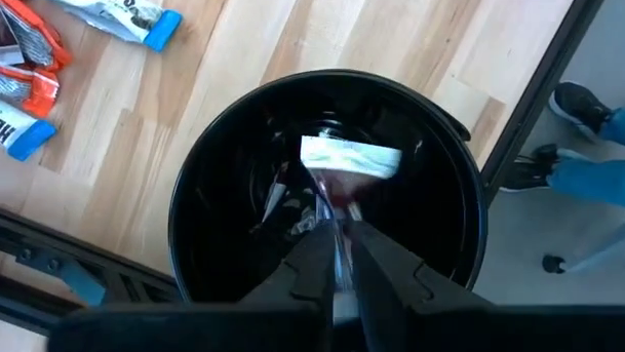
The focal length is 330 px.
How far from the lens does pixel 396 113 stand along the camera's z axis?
0.164m

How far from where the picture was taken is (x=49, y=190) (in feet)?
0.847

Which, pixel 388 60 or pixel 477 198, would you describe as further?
pixel 388 60

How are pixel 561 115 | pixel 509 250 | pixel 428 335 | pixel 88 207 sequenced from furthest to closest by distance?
pixel 509 250
pixel 561 115
pixel 88 207
pixel 428 335

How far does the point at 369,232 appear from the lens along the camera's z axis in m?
0.095

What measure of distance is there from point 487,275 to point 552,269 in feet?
0.708

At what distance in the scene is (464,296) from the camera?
0.200ft

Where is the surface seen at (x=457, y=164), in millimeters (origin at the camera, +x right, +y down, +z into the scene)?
(67, -5, 153)

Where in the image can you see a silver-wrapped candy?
(348,159)

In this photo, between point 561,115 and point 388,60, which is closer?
point 388,60

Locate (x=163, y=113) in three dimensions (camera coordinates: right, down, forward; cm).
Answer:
(-11.3, -4.7, 25.1)

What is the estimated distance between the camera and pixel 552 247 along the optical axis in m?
1.129

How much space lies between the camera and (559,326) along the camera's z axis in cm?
3.5

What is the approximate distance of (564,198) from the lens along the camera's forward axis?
3.586 feet

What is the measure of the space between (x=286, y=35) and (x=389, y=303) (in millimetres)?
222

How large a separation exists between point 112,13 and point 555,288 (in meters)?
1.458

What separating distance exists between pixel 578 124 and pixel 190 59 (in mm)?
1234

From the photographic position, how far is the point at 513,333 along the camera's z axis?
1.40 inches
